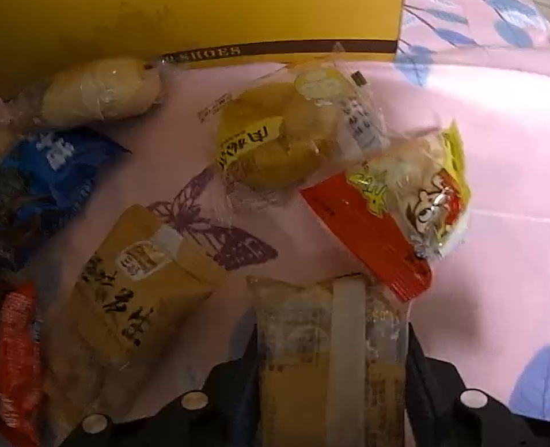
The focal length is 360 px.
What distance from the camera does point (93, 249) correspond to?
0.541 ft

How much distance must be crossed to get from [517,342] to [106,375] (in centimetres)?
16.3

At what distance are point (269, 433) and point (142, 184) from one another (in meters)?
0.138

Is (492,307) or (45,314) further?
(45,314)

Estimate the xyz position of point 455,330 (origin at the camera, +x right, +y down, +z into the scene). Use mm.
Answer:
(68, 41, 118)

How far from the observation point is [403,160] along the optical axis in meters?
0.122

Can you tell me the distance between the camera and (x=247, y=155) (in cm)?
14.0

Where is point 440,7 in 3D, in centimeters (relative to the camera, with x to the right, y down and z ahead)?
(12.0, -17.3, 21.8)

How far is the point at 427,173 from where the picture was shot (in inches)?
4.69

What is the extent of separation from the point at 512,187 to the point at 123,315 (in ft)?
0.577

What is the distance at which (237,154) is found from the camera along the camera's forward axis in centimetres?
14.0

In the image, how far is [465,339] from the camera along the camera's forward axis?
0.116 m

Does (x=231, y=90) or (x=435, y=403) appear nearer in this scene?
(x=435, y=403)

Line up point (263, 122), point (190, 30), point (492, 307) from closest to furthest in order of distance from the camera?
point (492, 307), point (263, 122), point (190, 30)

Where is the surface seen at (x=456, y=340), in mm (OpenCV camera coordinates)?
(68, 45, 117)

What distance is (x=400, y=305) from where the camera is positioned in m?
0.100

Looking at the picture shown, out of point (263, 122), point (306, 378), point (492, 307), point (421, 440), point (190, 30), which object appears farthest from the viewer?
point (190, 30)

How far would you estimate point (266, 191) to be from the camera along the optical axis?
157 mm

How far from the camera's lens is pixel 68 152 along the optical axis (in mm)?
166

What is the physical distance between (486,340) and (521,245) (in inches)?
1.85

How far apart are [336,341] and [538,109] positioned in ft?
0.553

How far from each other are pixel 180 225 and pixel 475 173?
140 mm

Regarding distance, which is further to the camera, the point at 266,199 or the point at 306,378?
the point at 266,199
